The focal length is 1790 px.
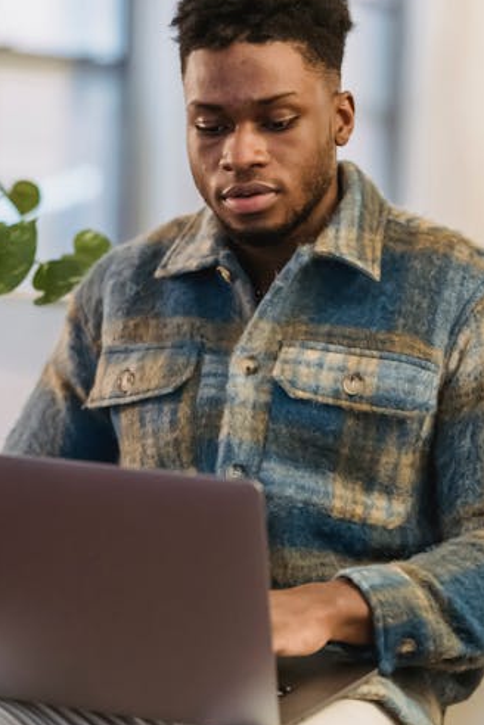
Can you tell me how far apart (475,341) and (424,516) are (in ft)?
0.59

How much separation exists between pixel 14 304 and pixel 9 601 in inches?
29.4

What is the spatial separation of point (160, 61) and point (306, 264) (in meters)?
3.28

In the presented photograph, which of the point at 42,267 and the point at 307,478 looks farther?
the point at 42,267

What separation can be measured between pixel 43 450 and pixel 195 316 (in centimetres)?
23

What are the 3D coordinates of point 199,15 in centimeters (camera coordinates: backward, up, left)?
(-175, 34, 4)

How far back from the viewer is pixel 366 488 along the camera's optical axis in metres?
1.73

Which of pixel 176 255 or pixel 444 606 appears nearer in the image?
pixel 444 606

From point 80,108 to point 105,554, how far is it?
11.9 feet

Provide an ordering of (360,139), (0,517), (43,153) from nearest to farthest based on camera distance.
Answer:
(0,517) → (43,153) → (360,139)

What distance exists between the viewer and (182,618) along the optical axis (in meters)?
1.41

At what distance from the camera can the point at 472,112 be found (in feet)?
20.1

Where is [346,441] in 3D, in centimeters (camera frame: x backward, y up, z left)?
(-175, -8, -10)

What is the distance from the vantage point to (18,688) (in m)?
1.58

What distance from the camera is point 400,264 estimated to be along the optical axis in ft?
5.83

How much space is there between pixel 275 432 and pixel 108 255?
1.09ft

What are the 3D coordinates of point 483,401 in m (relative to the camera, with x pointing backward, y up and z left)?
(-1.67, -0.04, -0.22)

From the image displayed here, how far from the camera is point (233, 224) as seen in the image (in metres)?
1.78

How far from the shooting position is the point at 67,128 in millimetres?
4908

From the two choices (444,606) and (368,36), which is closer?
(444,606)

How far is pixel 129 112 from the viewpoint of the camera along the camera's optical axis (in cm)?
506

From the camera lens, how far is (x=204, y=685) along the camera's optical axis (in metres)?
1.43

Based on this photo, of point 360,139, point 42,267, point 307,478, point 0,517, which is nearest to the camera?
point 0,517
